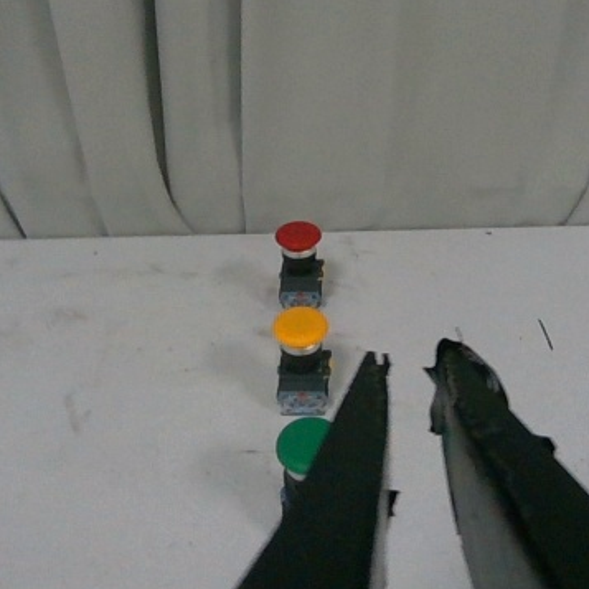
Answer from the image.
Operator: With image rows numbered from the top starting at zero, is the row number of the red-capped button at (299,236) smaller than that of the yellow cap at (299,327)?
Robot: yes
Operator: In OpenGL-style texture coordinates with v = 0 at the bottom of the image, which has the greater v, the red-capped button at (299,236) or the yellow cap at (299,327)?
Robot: the red-capped button
